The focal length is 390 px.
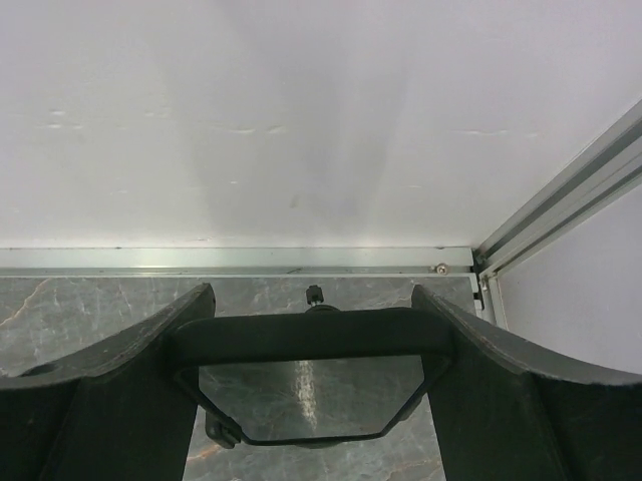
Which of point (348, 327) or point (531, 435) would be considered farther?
point (348, 327)

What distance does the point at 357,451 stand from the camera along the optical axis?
0.334 meters

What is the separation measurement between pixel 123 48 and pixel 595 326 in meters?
0.351

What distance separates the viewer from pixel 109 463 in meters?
0.074

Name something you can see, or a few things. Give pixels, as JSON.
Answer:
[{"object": "black-framed glossy panel", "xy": [311, 396]}]

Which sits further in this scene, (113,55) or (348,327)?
(113,55)

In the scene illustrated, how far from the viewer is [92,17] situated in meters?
0.171

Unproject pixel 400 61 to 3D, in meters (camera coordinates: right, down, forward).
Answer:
(0.041, -0.092, 0.199)

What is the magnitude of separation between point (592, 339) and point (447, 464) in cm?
24.5

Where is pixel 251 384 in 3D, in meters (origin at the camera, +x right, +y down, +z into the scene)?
(-0.019, 0.040, 0.108)

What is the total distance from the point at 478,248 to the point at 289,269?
210 millimetres

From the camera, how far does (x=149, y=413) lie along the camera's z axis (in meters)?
0.091

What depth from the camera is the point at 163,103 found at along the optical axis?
221mm

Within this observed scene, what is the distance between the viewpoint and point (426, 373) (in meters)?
0.109

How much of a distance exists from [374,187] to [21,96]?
0.769ft

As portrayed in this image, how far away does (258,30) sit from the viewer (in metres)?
0.180

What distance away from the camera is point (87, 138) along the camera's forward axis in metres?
0.247

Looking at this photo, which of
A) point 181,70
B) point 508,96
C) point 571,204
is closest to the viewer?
point 181,70
